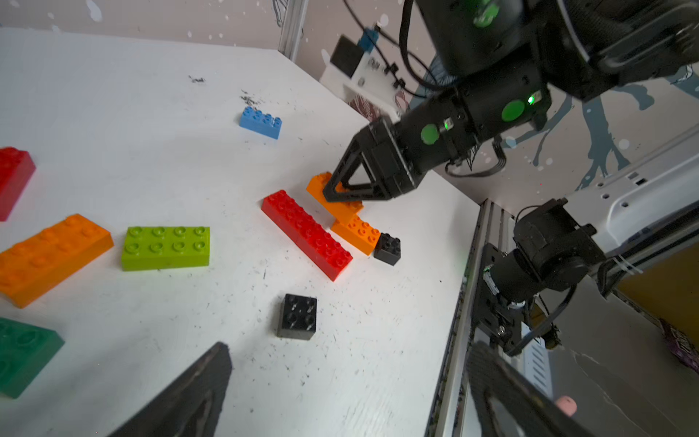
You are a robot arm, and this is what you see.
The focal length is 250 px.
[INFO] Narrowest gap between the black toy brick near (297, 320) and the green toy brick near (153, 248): 7.8 centimetres
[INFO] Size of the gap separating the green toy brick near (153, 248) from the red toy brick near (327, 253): 7.5 centimetres
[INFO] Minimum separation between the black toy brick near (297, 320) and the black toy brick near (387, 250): 12.1 centimetres
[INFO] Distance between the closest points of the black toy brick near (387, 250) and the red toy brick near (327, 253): 5.4 centimetres
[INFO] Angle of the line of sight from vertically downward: 50 deg
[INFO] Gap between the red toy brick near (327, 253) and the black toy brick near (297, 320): 4.6 centimetres
